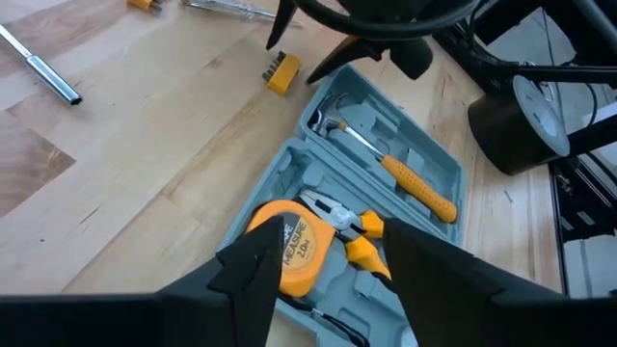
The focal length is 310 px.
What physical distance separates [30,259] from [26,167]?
52 mm

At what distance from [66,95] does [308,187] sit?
0.555 ft

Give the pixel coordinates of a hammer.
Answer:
[391,165]

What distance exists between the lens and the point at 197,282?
61 mm

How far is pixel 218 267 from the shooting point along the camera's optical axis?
0.067m

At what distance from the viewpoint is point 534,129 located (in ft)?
1.389

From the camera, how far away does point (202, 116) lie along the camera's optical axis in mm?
245

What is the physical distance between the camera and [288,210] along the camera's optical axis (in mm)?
220

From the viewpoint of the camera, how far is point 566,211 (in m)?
0.664

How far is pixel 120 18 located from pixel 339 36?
246mm

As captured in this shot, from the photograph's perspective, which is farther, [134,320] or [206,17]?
[206,17]

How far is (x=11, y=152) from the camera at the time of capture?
0.172 metres

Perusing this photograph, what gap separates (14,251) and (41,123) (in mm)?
76

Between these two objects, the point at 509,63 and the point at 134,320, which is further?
the point at 509,63

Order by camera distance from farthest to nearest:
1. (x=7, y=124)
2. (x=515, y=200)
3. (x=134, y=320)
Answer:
(x=515, y=200) → (x=7, y=124) → (x=134, y=320)

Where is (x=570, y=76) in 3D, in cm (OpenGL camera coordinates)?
(42.1, 16.2, -50.2)

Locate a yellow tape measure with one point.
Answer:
(288, 245)

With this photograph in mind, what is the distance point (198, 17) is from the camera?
0.928ft

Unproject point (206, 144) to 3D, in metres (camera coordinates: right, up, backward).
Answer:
(-0.080, 0.025, -0.237)
